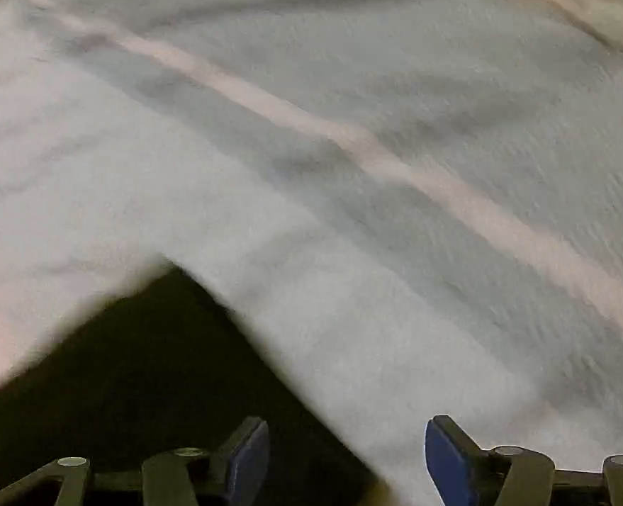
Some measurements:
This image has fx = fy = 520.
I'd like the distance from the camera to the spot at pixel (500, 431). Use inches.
Close to 8 inches.

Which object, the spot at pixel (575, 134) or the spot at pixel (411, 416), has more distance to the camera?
The spot at pixel (575, 134).

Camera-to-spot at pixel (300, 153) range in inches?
Approximately 14 inches.

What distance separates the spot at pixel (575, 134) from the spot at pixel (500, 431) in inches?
Looks like 8 inches.

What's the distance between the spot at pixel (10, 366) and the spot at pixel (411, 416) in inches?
Around 11 inches.

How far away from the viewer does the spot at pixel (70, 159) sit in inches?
The camera is 18 inches from the spot at pixel (70, 159).

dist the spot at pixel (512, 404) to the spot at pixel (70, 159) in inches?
17 inches

